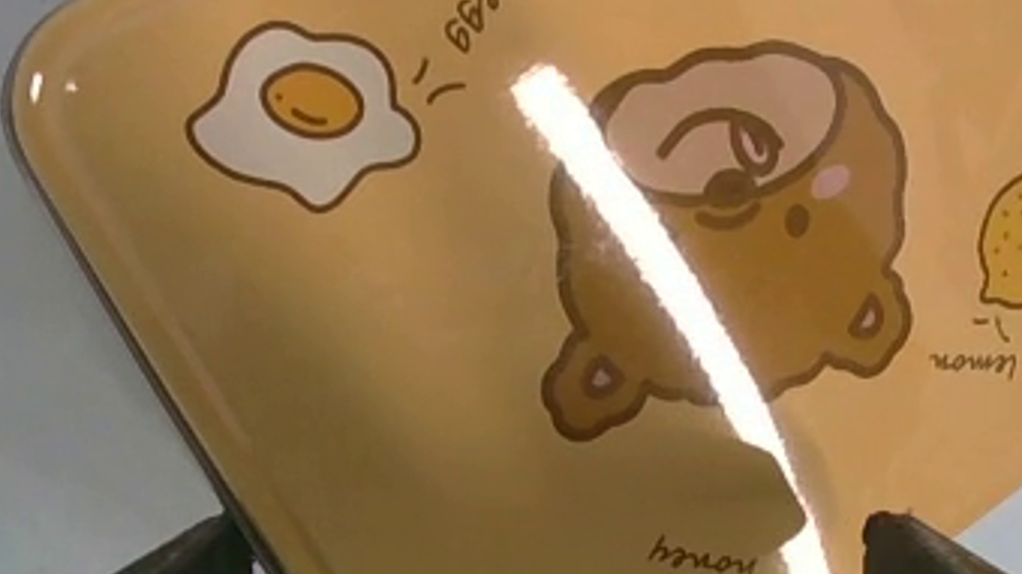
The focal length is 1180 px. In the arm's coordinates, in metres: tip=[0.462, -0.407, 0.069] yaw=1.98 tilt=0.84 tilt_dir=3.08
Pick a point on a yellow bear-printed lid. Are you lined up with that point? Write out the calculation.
Yellow bear-printed lid: at (713, 157)
Spot straight below the gripper: (551, 533)
Gap right in the picture ≈ 0.019 m
Gap up in the picture ≈ 0.047 m
Picture right, in the arm's axes = (cos(yaw), sin(yaw)) = (cos(1.98), sin(1.98)) = (-0.398, 0.917)
Picture up, in the arm's axes = (-sin(yaw), cos(yaw)) = (-0.917, -0.398)
Move = gap right · picture right + gap up · picture up = 0.019 · (-0.398, 0.917) + 0.047 · (-0.917, -0.398) = (-0.051, -0.001) m
Target = tip + move = (0.462, -0.407) + (-0.051, -0.001) = (0.411, -0.408) m
Distance to move = √((-0.051)² + (-0.001)²) = 0.051 m
Lined up (within 0.02 m)? 0.051 ≥ 0.02, so no
